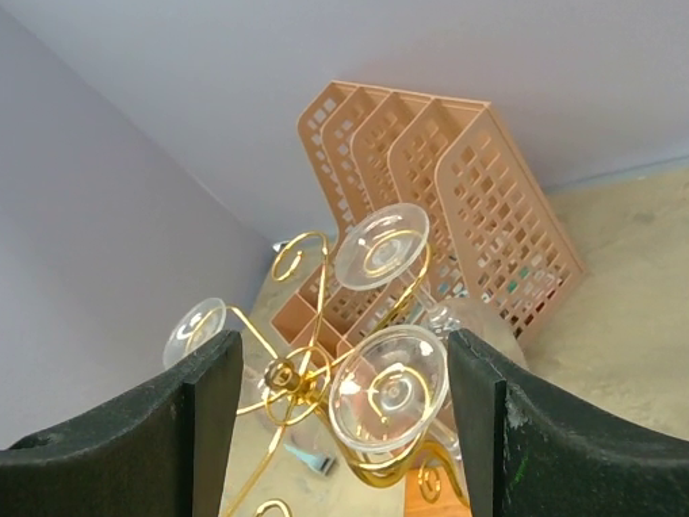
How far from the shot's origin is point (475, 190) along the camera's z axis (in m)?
0.51

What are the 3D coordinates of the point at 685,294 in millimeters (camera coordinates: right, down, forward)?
(358, 38, 549)

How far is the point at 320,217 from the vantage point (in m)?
1.03

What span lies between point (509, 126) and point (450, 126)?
19.6 centimetres

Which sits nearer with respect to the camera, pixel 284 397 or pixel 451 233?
pixel 284 397

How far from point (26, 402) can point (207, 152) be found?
0.50 metres

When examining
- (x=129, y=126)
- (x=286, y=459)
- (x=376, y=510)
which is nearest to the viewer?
(x=376, y=510)

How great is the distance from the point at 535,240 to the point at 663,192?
199 mm

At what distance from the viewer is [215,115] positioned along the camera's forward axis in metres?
0.89

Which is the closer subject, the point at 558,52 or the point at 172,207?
the point at 558,52

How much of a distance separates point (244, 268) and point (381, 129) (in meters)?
0.56

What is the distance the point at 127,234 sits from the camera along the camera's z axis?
92.9cm

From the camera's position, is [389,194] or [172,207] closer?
[389,194]

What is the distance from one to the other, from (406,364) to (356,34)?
0.54m

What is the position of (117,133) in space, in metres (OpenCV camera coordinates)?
(-0.398, -0.219, 0.939)

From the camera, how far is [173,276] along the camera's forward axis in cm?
98.1

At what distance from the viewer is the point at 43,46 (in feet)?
2.84

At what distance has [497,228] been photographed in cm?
54.1

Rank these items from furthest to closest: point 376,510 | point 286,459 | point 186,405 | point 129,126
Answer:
point 129,126
point 286,459
point 376,510
point 186,405

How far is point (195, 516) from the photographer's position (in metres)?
0.10

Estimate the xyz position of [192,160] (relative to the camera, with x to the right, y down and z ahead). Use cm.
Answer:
(-28.3, -18.2, 100.2)

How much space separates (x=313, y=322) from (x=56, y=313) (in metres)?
0.41

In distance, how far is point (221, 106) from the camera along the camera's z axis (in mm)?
864
